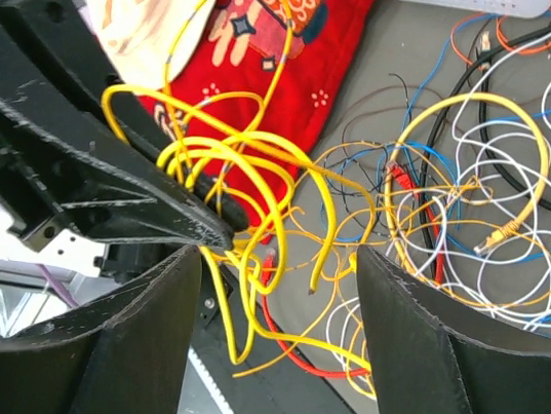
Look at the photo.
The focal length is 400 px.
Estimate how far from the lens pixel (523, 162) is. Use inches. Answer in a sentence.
In camera coordinates, pixel (523, 162) has a depth of 14.4 inches.

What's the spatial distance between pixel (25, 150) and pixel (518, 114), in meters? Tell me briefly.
Straight-line distance, pixel (25, 150) to pixel (518, 114): 0.397 meters.

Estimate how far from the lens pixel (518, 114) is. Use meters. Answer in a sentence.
Pixel (518, 114) appears at a camera distance of 0.371 meters.

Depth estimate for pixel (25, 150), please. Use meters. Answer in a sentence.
The camera sees pixel (25, 150) at a depth of 0.162 meters.

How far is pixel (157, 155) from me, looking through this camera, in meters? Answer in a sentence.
In this image, the depth of pixel (157, 155) is roughly 0.166 meters.

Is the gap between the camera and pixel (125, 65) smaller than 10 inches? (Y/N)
N

